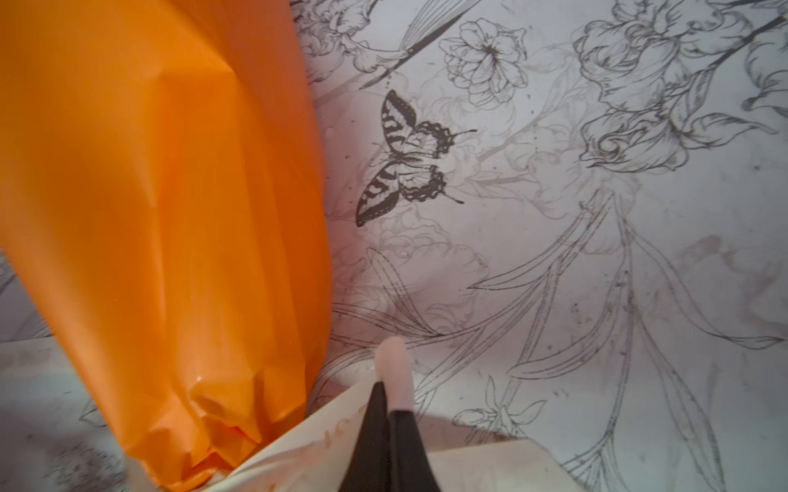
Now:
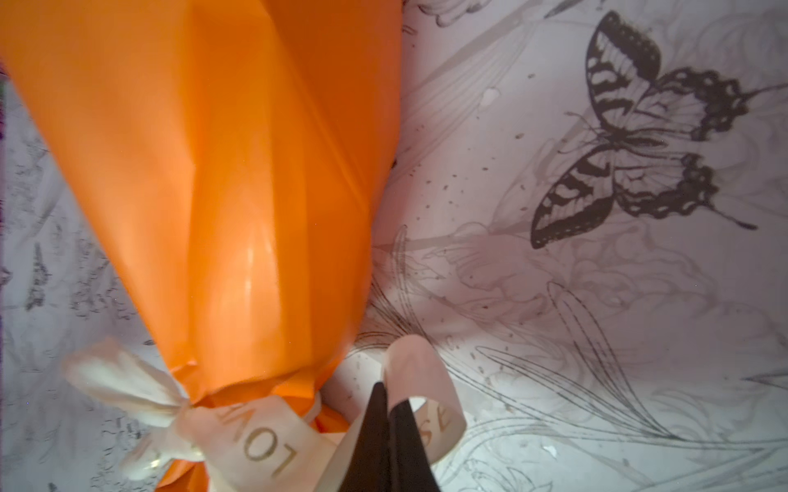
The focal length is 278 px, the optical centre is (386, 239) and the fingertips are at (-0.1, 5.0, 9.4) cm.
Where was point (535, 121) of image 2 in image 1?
[356, 147]
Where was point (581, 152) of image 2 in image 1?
[381, 165]
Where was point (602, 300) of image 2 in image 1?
[397, 255]
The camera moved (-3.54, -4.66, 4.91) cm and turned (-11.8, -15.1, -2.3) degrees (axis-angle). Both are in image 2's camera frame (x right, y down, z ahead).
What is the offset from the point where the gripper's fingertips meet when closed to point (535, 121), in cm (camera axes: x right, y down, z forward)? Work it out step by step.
In image 1: (356, 147)
Lens distortion: small
Without the rotation = (356, 147) rotated by (11.8, 15.1, 2.3) degrees = (436, 77)
Disparity in x = 436 − 535 = -99 px
Pixels from centre = 436 − 386 = 50 px
Depth = (focal length × move right − pixels from centre × move ahead) / disparity = (278 × (-3.54) − 50 × 4.91) / (-99) = (-984.12 − 245.5) / (-99) = -1229.62 / (-99) = 12.4 cm
Right of the camera ≈ 6.7 cm
Down from the camera ≈ -4.9 cm
Offset = (right, down, depth) − fingertips = (6.7, -4.9, 12.4) − (-0.1, 5.0, 9.4) = (6.8, -9.9, 3.0) cm
Would closing now pinch that exact spot? no
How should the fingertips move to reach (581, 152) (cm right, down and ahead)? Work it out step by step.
In image 1: (381, 165)
Lens distortion: small
Without the rotation = (381, 165) rotated by (11.8, 15.1, 2.3) degrees = (463, 96)
Disparity in x = 463 − 581 = -118 px
Pixels from centre = 463 − 386 = 77 px
Depth = (focal length × move right − pixels from centre × move ahead) / disparity = (278 × (-3.54) − 77 × 4.91) / (-118) = (-984.12 − 378.07) / (-118) = -1362.19 / (-118) = 11.5 cm
Right of the camera ≈ 8.1 cm
Down from the camera ≈ -3.4 cm
Offset = (right, down, depth) − fingertips = (8.1, -3.4, 11.5) − (-0.1, 5.0, 9.4) = (8.2, -8.4, 2.1) cm
Would closing now pinch that exact spot? no
